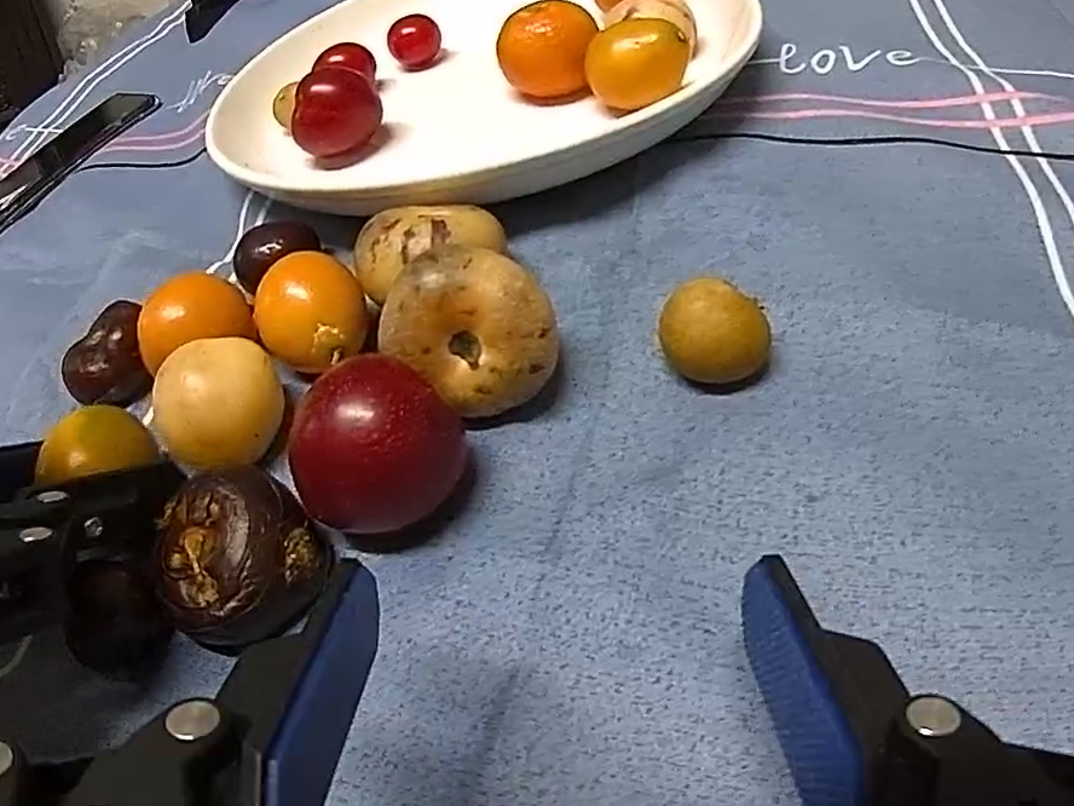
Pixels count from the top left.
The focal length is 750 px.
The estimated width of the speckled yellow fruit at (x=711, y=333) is 1.1 inches.
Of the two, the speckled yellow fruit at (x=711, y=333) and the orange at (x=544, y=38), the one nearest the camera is the speckled yellow fruit.
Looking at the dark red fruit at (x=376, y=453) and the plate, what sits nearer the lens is the dark red fruit.
